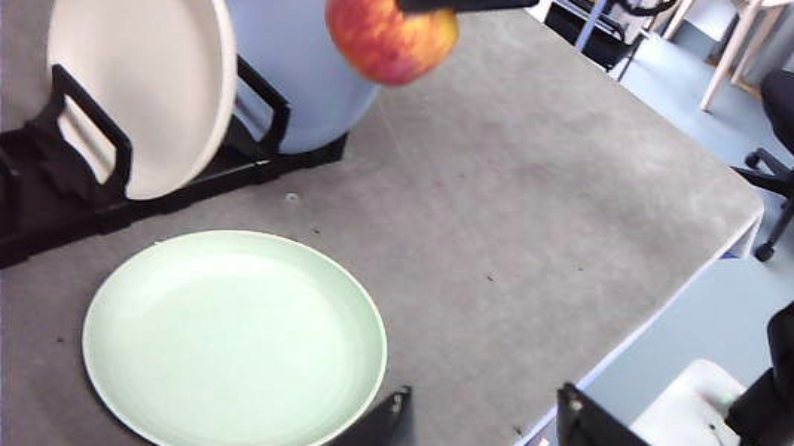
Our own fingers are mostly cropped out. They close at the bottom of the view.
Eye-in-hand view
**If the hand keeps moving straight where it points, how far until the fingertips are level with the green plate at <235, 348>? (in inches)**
13.1 in.

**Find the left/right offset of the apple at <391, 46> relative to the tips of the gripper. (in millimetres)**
Left 48 mm.

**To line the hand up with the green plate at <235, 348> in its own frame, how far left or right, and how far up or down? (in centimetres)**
Left 18.3 cm; down 15.3 cm.

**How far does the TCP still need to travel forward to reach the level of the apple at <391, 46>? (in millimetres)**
250 mm.

